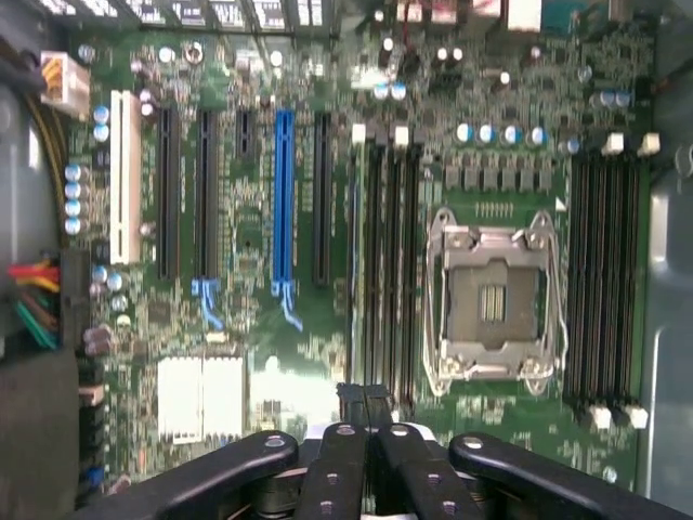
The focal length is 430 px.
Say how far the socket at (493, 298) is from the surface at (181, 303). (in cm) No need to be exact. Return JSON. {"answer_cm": 17}
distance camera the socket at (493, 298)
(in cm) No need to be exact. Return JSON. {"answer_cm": 24}
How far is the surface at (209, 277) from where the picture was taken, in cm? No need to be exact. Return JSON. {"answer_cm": 22}
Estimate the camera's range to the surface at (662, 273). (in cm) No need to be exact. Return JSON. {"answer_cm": 24}
